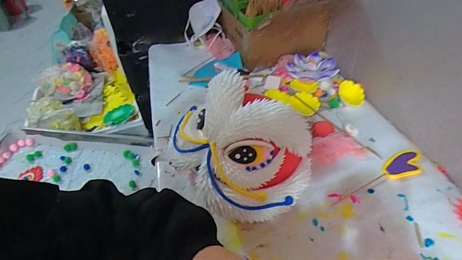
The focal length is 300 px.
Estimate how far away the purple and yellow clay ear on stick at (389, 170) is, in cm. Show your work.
Endpoints: (328, 197), (419, 164)
Physical size ≈ 15.2 cm
Size in the image = √((419 - 328)² + (197 - 164)²) = 97 px
Distance = focal length · physical size / size in the image = 300 · 15.2 / 97 = 47.0 cm
